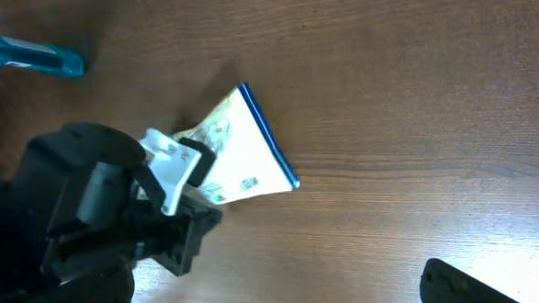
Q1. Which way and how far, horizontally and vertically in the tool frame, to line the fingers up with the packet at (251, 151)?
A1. 3.1 cm left, 6.5 cm down.

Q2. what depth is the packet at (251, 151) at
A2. 36.2 cm.

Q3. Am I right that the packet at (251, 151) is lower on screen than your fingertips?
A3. No.

